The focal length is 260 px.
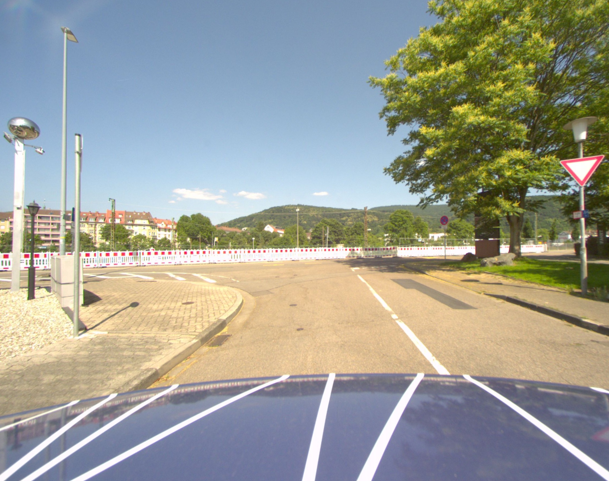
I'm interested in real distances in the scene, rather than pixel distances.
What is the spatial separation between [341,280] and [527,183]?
351 inches

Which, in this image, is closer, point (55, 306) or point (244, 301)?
point (55, 306)

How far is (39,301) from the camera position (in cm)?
731

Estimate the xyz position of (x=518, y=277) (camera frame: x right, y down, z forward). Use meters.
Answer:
(8.01, 1.37, 8.88)

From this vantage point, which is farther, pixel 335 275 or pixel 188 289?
pixel 335 275

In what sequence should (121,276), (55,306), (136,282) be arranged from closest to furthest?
(55,306) → (136,282) → (121,276)

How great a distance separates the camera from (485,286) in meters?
8.74

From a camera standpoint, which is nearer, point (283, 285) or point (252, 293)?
point (252, 293)

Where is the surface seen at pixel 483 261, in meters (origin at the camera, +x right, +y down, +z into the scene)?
(10.46, 1.23, 14.10)

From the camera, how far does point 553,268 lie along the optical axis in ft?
32.9

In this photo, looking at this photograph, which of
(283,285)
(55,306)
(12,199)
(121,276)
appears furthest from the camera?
(121,276)

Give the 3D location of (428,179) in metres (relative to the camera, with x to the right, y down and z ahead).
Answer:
(6.31, -3.10, 12.65)

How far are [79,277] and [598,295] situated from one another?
508 inches

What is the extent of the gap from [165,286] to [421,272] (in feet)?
38.6

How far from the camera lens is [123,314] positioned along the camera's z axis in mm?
6322

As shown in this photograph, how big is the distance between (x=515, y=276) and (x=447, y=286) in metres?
2.66

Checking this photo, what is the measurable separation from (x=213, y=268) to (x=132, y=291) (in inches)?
330

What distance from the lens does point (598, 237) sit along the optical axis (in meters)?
18.8

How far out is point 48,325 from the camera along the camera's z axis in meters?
5.46

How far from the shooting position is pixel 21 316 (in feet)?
19.7

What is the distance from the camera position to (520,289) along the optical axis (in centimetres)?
767

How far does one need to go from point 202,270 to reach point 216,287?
254 inches

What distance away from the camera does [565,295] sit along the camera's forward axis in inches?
253
